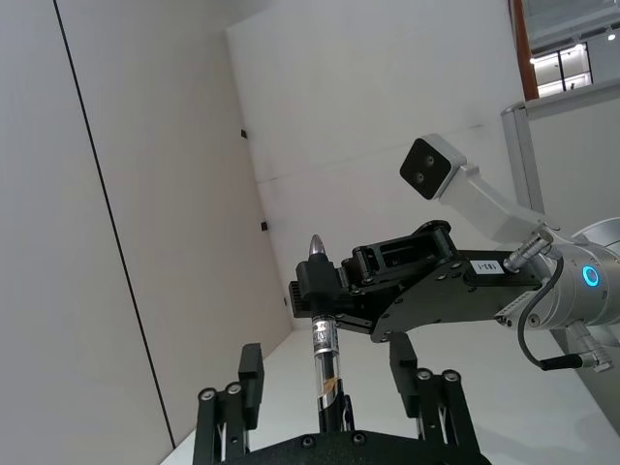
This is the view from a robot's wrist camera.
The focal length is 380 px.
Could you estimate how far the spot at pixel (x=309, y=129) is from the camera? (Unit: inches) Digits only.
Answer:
32
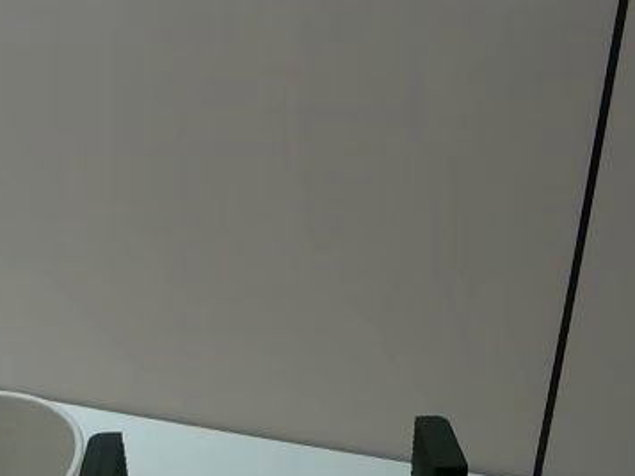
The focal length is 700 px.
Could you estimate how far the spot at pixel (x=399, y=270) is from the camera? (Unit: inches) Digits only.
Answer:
15
